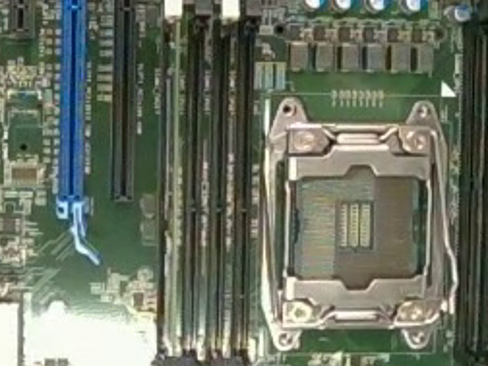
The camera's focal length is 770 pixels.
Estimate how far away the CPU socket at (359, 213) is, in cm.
31.7
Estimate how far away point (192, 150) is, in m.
0.311
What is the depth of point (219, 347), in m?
0.312
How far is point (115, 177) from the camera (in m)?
0.308
